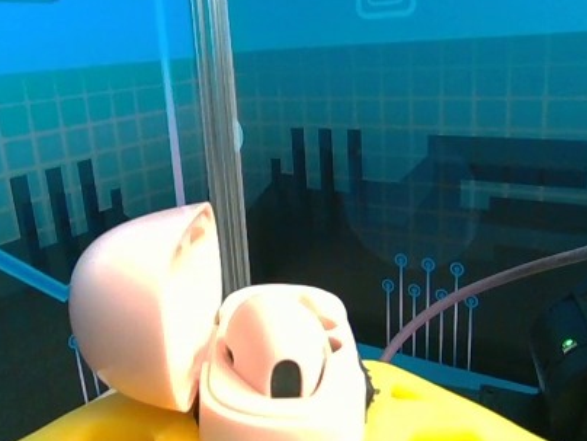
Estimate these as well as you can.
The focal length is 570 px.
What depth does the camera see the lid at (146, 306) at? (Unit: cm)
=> Somewhere near 6.6 centimeters.
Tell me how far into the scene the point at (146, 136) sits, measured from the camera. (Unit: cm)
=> I'd estimate 73.2 centimeters.
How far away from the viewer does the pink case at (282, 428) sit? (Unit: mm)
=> About 64 millimeters.
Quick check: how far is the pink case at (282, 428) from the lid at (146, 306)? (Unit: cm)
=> I get 2.1 centimeters.
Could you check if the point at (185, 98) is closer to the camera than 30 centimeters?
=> no
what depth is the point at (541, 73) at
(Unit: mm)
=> It's 594 millimeters away.
